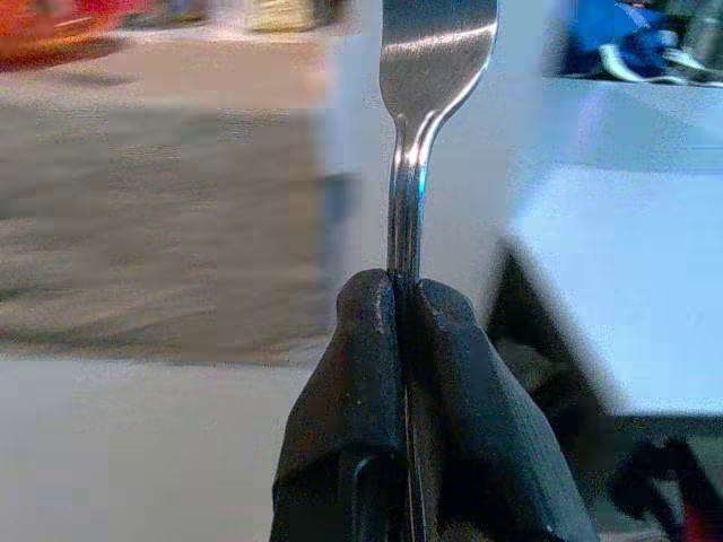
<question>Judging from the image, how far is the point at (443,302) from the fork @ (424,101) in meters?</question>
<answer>0.052 metres</answer>
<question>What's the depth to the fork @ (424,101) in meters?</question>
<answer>0.108 metres</answer>
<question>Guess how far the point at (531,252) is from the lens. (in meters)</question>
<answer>0.335 metres</answer>
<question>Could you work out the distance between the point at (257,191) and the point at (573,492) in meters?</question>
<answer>0.261 metres</answer>
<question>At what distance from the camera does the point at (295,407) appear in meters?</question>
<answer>0.068 metres</answer>
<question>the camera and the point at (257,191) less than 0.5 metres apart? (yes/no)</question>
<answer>yes</answer>
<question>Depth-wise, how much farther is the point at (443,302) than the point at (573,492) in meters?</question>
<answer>0.027 metres</answer>
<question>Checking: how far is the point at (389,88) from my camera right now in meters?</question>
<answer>0.110 metres</answer>
